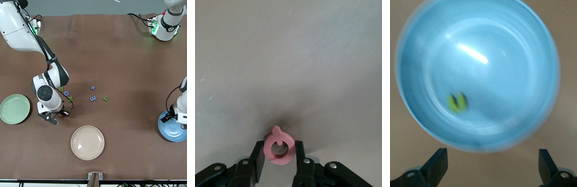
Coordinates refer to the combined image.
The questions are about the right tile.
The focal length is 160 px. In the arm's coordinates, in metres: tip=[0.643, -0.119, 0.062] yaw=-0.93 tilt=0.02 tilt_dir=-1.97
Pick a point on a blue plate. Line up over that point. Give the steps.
Blue plate: pixel (505, 53)
Spot straight below the gripper: (494, 140)
Offset right in the image ≈ 0.016 m
Offset up in the image ≈ 0.117 m
Image right, in the arm's axes = (cos(yaw), sin(yaw)) = (cos(-0.93), sin(-0.93)) = (0.598, -0.802)
Image up, in the arm's axes = (-sin(yaw), cos(yaw)) = (0.802, 0.598)
Move = offset right × image right + offset up × image up = 0.016 × (0.598, -0.802) + 0.117 × (0.802, 0.598) = (0.103, 0.057) m
Target = tip + move = (0.643, -0.119) + (0.103, 0.057) = (0.746, -0.062) m
Distance to move = √(0.103² + 0.057²) = 0.118 m
Lined up to begin with (within 0.02 m)? 0.118 ≥ 0.02, so no
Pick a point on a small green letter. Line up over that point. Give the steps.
Small green letter: pixel (457, 102)
Spot straight below the gripper: (494, 140)
Offset right in the image ≈ -0.051 m
Offset up in the image ≈ 0.052 m
Image right, in the arm's axes = (cos(yaw), sin(yaw)) = (cos(-0.93), sin(-0.93)) = (0.598, -0.802)
Image up, in the arm's axes = (-sin(yaw), cos(yaw)) = (0.802, 0.598)
Move = offset right × image right + offset up × image up = -0.051 × (0.598, -0.802) + 0.052 × (0.802, 0.598) = (0.011, 0.072) m
Target = tip + move = (0.643, -0.119) + (0.011, 0.072) = (0.654, -0.047) m
Distance to move = √(0.011² + 0.072²) = 0.073 m
Lined up to begin with (within 0.02 m)? 0.073 ≥ 0.02, so no
